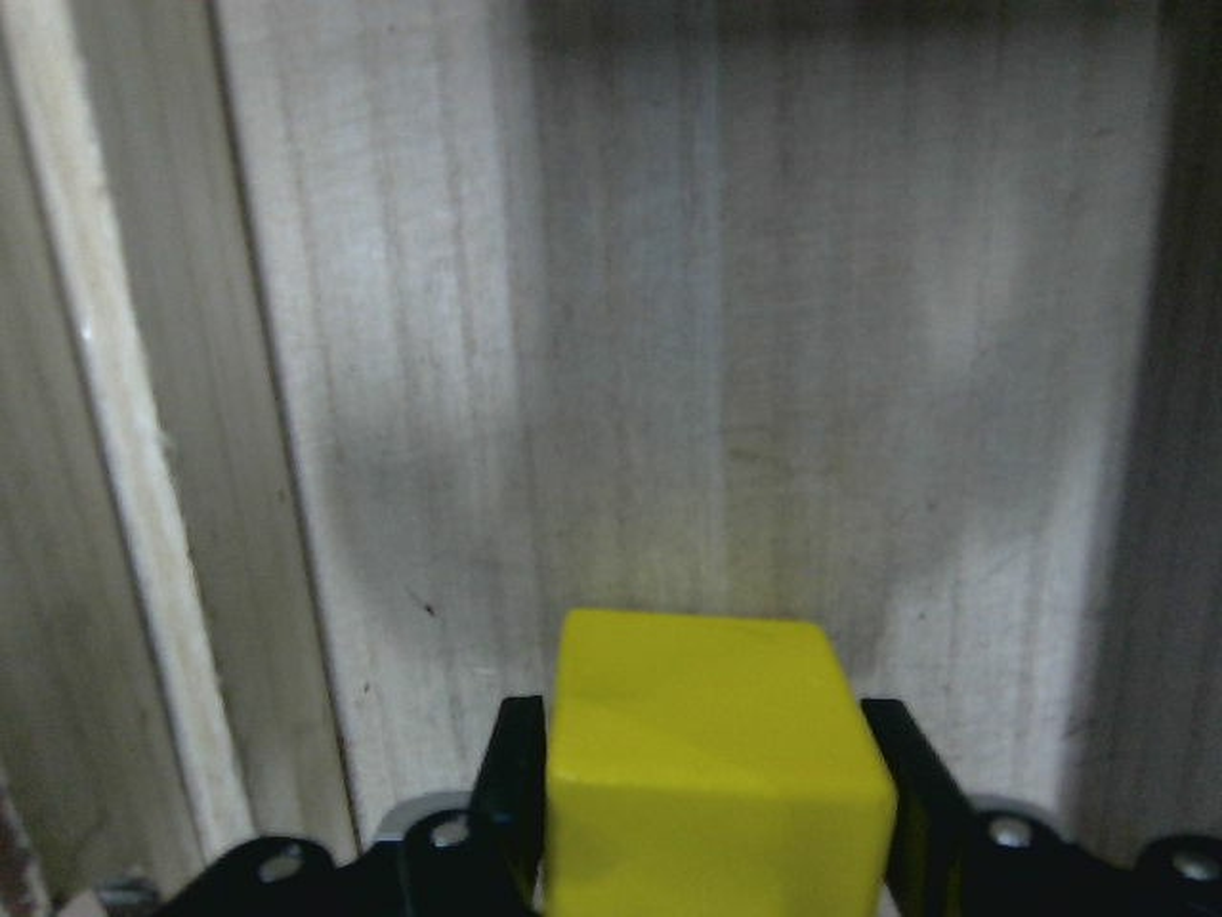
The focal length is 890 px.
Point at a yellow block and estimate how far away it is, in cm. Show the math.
Location: (718, 784)
Opposite edges: (548, 762), (884, 771)
Size in the image = sqrt((884 - 548)^2 + (771 - 762)^2) = 336 px
True size: about 4.8 cm
Depth = focal length * true size / size in the image = 890 * 4.8 / 336 = 12.7 cm
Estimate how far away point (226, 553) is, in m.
0.14
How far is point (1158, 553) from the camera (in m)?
0.17
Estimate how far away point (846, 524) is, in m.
0.17
